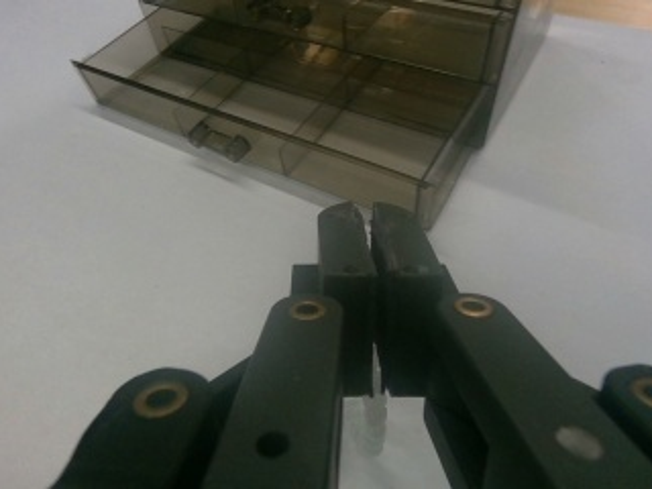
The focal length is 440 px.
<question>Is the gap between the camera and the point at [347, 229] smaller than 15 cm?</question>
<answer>yes</answer>
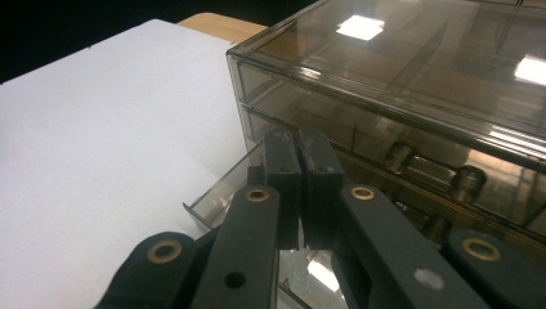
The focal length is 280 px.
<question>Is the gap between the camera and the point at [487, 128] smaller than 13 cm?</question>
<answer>yes</answer>
